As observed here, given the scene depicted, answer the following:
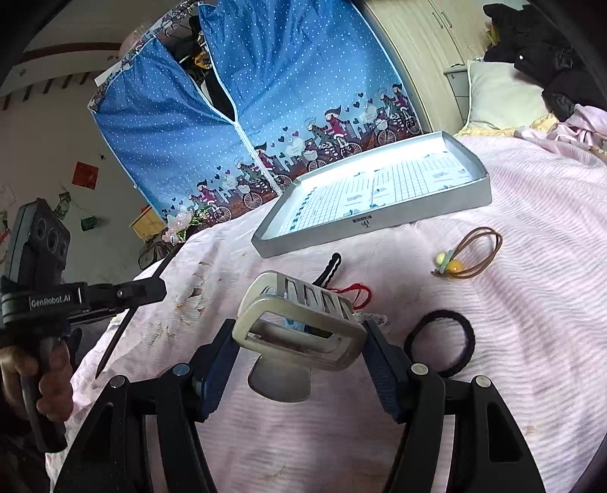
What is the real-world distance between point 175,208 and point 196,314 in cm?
110.9

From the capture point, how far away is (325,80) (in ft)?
2.486

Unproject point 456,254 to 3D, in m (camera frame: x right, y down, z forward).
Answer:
(0.148, -0.010, 0.186)

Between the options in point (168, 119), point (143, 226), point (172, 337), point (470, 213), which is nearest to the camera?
point (470, 213)

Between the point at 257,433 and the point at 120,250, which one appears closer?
the point at 257,433

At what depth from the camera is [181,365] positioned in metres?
0.076

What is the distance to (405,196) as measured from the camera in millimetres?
295

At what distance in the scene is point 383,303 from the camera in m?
0.198

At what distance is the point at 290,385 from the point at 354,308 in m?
0.123

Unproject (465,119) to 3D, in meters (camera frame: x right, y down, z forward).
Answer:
(0.825, -0.721, 0.769)

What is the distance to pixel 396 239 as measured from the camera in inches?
9.93

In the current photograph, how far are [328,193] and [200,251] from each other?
365 millimetres

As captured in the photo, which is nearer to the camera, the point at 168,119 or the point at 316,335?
the point at 316,335

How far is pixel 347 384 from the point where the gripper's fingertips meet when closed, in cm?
6.5

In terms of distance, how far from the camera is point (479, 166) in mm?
207

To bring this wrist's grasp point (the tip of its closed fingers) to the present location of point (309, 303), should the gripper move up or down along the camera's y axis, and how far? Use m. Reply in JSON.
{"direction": "up", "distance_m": 0.019}

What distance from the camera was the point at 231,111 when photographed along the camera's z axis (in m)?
0.893

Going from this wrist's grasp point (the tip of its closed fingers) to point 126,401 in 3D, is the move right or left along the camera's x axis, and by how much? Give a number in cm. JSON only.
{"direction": "left", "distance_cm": 6.0}

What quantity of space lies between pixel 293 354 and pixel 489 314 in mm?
145

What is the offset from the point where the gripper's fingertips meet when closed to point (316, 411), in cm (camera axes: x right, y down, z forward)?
(1.1, 6.9, 1.5)

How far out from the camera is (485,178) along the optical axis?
0.179m

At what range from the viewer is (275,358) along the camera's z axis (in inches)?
4.04

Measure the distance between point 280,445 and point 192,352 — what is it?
0.192 meters

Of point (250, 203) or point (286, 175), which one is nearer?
point (286, 175)

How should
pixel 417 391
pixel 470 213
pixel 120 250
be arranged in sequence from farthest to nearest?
1. pixel 120 250
2. pixel 470 213
3. pixel 417 391

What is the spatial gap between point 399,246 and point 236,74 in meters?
1.088

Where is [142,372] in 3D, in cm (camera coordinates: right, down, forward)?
(-24.8, 17.0, 27.6)
